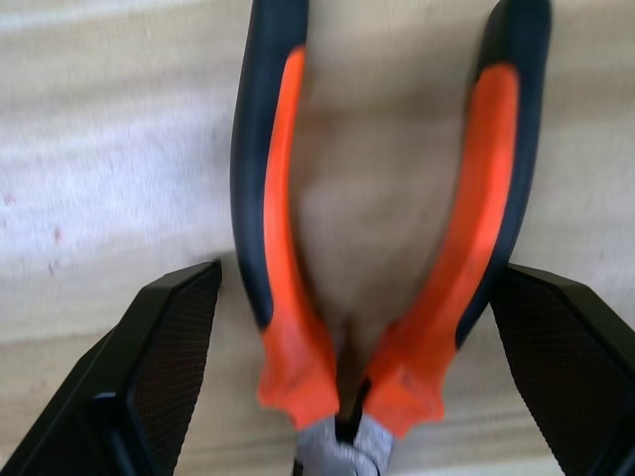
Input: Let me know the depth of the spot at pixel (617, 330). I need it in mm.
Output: 64 mm.
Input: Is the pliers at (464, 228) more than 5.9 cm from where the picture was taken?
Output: Yes.
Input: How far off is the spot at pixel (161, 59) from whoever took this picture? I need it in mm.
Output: 98 mm.
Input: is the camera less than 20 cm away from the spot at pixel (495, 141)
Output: Yes.
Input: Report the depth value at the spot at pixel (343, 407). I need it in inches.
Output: 4.2 in.
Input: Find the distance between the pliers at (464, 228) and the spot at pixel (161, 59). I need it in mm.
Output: 85 mm.
